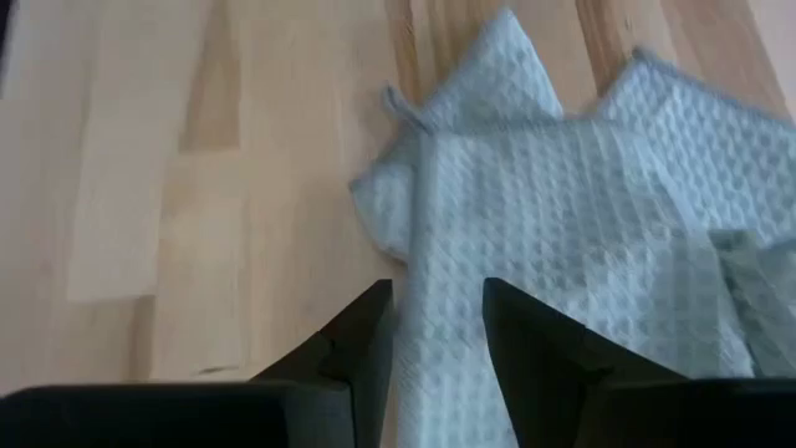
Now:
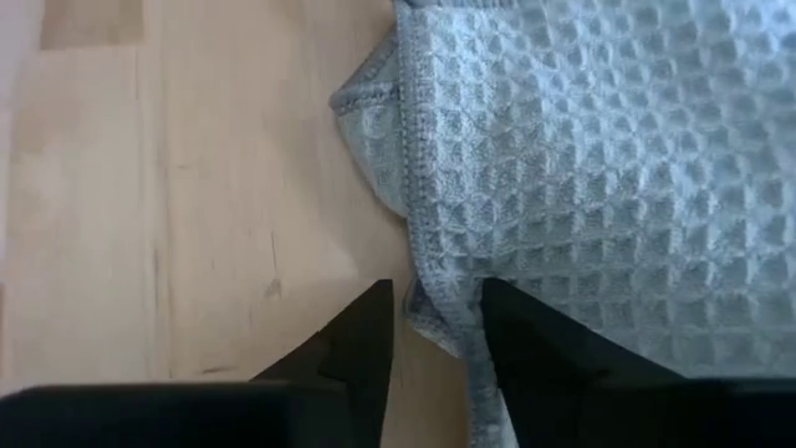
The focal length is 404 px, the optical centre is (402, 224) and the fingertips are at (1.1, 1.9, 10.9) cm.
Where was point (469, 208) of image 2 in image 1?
[453, 265]
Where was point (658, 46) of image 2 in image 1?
[581, 166]
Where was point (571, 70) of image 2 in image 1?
[525, 177]
